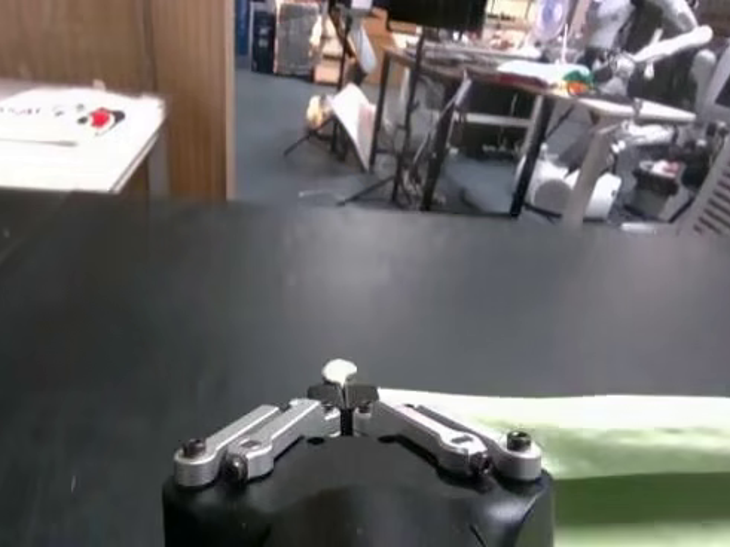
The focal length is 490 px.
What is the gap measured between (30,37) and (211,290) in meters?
1.108

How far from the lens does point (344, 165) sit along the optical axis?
334.4 cm

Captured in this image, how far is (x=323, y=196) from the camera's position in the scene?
9.198ft

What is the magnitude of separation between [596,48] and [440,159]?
1127 millimetres

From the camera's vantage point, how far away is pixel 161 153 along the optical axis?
1037 millimetres

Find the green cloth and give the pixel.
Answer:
(620, 445)

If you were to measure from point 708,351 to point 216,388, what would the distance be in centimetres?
41.0

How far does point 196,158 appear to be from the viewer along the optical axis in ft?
3.396

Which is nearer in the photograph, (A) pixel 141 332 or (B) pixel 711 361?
(A) pixel 141 332

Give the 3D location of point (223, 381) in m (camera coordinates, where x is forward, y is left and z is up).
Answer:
(0.313, 0.093, -0.071)

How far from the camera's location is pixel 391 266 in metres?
0.481

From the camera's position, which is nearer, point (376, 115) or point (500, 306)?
point (500, 306)

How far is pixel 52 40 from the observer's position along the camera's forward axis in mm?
1106

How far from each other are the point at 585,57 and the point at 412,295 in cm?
277.7

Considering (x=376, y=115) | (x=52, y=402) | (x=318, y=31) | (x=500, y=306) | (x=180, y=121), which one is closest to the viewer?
(x=52, y=402)

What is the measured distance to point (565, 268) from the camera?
0.538 m

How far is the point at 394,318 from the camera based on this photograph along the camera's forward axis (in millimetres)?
408

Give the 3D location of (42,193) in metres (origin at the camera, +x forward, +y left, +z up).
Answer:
(0.504, 0.354, 0.087)
